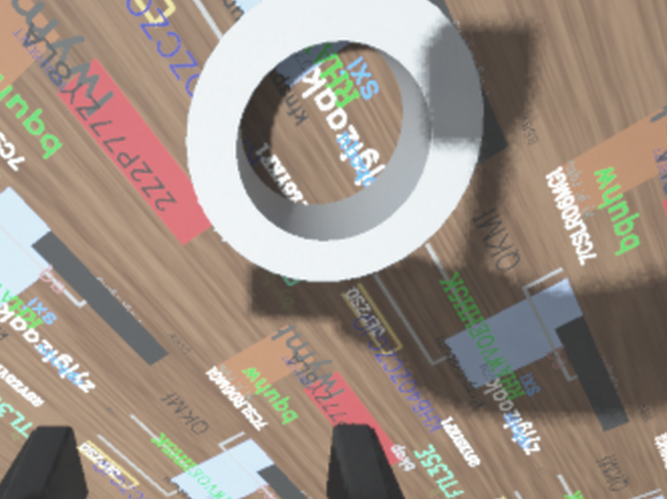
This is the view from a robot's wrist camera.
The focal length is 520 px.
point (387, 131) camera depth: 26.7cm
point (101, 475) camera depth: 33.4cm
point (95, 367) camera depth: 29.7cm
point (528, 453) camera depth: 36.6cm
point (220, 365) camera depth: 30.8cm
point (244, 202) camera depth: 22.1cm
